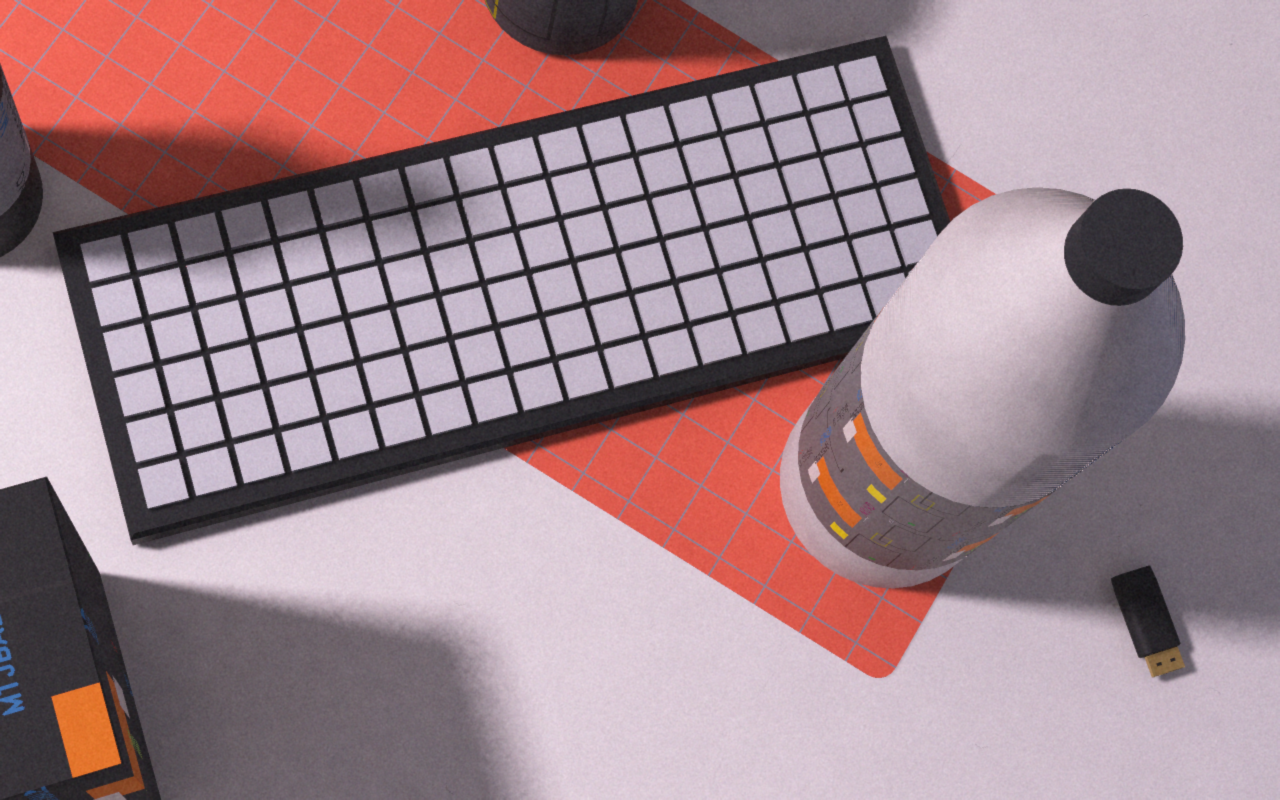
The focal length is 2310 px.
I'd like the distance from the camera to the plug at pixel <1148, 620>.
93.9 centimetres
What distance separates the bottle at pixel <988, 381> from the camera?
70.4 centimetres
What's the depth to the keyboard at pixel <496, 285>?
93.4 centimetres
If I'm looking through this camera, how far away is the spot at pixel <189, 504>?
89.9 centimetres
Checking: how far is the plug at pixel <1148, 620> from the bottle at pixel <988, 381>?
27.3 centimetres
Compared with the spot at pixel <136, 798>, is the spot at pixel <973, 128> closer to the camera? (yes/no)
no
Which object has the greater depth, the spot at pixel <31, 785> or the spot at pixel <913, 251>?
the spot at pixel <913, 251>
